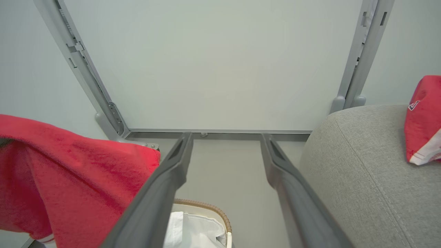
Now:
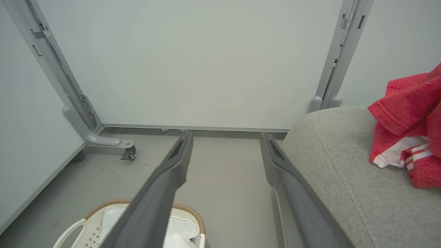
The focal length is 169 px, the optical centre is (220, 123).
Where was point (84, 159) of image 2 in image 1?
hidden
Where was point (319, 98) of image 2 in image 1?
[341, 98]
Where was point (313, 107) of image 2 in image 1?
[335, 107]
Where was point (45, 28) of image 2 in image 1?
[78, 42]
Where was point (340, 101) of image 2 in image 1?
[364, 100]
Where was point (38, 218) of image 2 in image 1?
hidden
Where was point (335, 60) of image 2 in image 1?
[357, 59]
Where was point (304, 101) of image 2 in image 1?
[325, 101]
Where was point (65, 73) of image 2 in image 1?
[96, 82]
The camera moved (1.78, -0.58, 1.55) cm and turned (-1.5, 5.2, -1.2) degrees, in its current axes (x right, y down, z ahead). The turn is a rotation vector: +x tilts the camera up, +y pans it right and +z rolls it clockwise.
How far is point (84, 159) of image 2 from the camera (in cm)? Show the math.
Match in image 1: hidden, so can't triangulate
Depth by eye ≈ 73.6 cm
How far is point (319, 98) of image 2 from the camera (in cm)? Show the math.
Match in image 1: (341, 98)
Lens distortion: small
With the camera's turn undone = (341, 98) rotated by (1.5, -5.2, 1.2) degrees = (320, 97)
Disparity in x = 320 − 319 = 1 px, too small to triangulate
Depth by eye ≈ 61.0 cm
